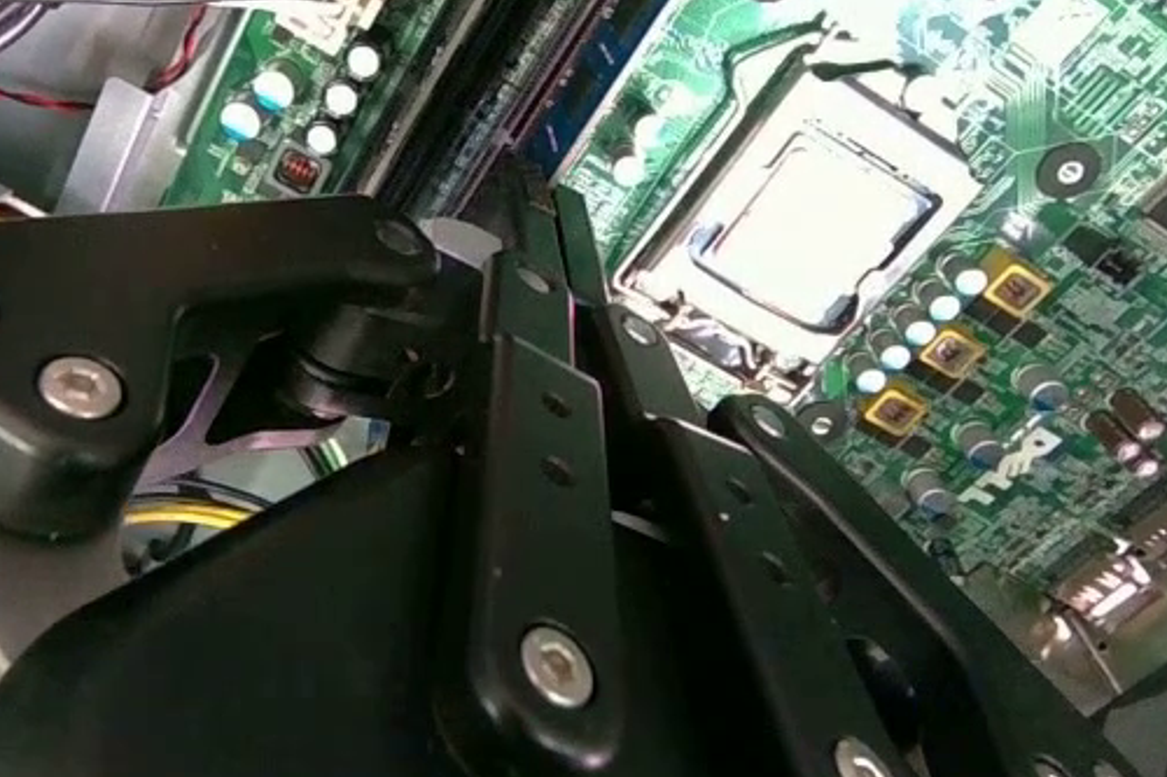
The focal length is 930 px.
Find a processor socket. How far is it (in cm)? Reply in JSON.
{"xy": [829, 192], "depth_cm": 18.5}
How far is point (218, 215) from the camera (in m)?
0.10
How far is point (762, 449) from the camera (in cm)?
11.5
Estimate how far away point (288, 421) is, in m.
0.11
